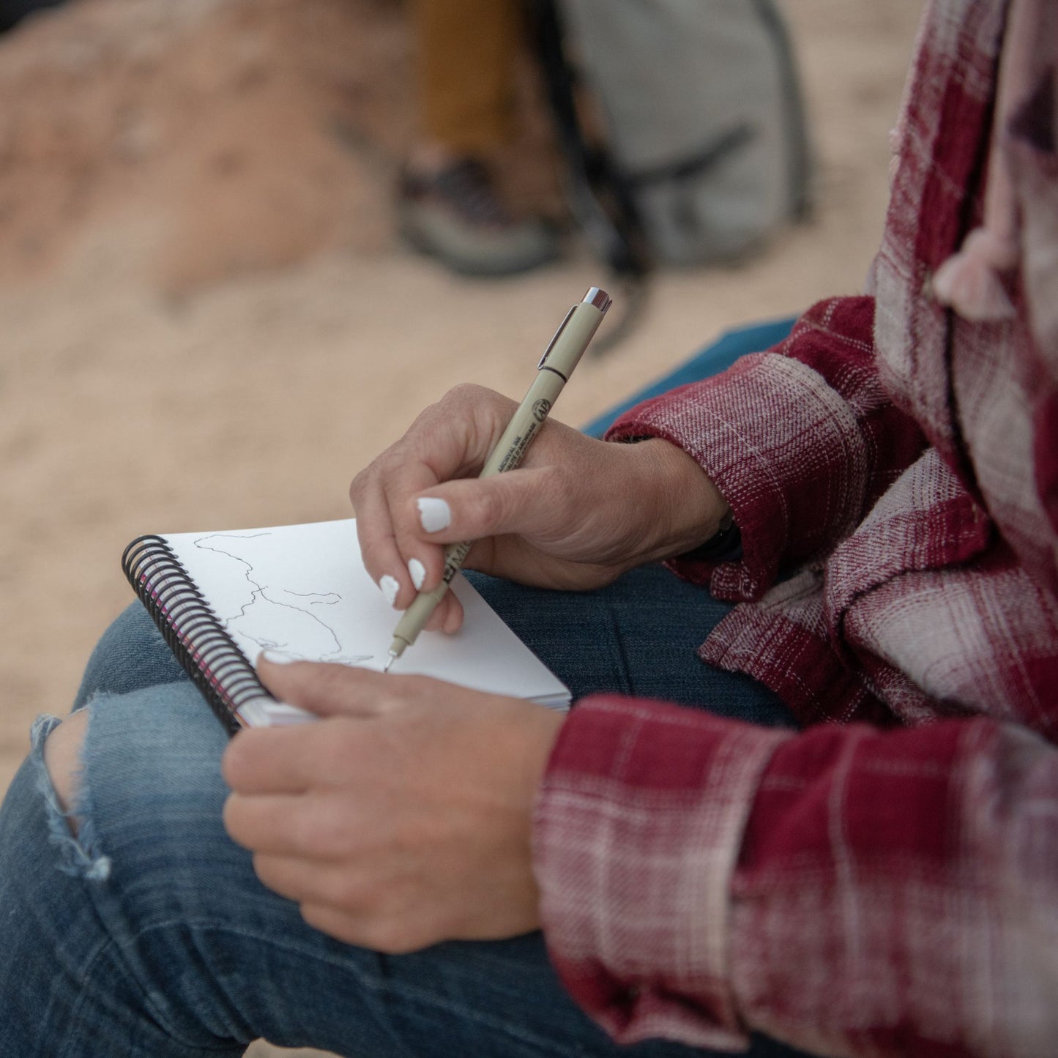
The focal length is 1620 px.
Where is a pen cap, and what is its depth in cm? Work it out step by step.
Pixel: (575, 333)
Edge pixels: (551, 370), (603, 290)
Span in pixels = sqrt((603 - 551)^2 + (370 - 290)^2) = 95 px
True span: about 3.2 cm
Depth = focal length * true span / span in pixels = 1620 * 3.2 / 95 = 54.6 cm
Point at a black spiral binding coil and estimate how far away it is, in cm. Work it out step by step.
Pixel: (192, 629)
Edge pixels: (135, 539), (238, 728)
Span in pixels = sqrt((238 - 135)^2 + (728 - 539)^2) = 215 px
True span: about 6.5 cm
Depth = focal length * true span / span in pixels = 1620 * 6.5 / 215 = 49.0 cm
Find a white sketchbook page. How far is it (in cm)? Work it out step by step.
Pixel: (346, 611)
Edge pixels: (165, 537), (568, 693)
Span in pixels = sqrt((568 - 165)^2 + (693 - 537)^2) = 432 px
True span: about 13.7 cm
Depth = focal length * true span / span in pixels = 1620 * 13.7 / 432 = 51.4 cm
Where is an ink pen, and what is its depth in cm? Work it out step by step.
Pixel: (513, 446)
Edge pixels: (386, 671), (599, 290)
Span in pixels = sqrt((599 - 386)^2 + (671 - 290)^2) = 436 px
True span: about 14.1 cm
Depth = focal length * true span / span in pixels = 1620 * 14.1 / 436 = 52.4 cm
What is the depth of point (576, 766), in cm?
41.4
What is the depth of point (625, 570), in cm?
56.6
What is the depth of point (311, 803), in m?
0.422
